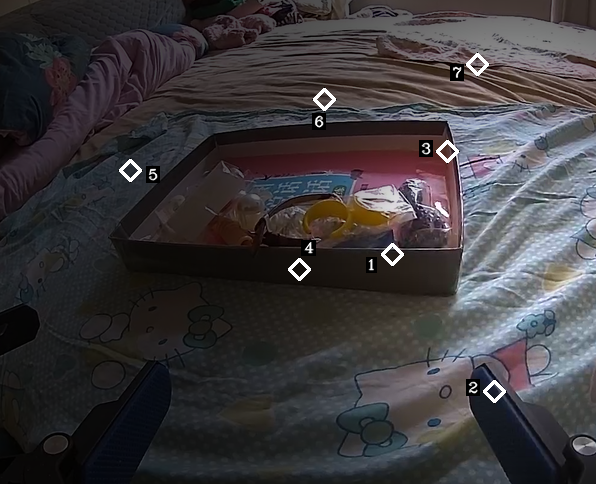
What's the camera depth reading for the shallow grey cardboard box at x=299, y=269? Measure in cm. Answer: 26.1 centimeters
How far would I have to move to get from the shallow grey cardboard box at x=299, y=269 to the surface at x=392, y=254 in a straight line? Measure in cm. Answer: 6.7 centimeters
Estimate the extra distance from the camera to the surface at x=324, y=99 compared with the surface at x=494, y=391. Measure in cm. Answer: 54.0 centimeters
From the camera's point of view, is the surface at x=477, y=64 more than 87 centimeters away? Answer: nope
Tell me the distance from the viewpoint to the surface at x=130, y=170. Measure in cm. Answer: 56.2 centimeters
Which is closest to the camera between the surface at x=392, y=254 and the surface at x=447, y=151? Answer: the surface at x=392, y=254
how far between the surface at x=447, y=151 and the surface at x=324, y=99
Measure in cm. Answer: 32.2 centimeters
